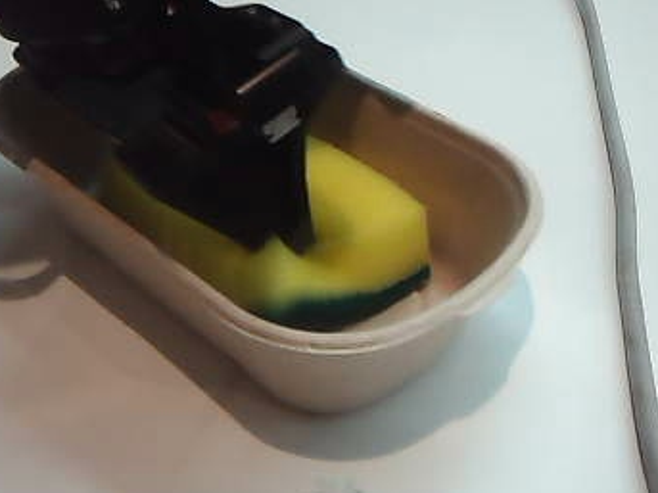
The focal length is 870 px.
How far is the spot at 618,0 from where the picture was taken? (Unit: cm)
48.3 centimetres
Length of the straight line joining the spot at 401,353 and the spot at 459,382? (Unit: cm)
4.3 centimetres
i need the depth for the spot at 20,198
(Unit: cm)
34.5 centimetres
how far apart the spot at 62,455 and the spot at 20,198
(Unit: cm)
12.3 centimetres
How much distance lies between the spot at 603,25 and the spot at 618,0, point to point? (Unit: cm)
3.8 centimetres
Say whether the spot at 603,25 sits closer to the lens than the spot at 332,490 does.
no
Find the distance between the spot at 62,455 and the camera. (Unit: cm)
25.9 centimetres
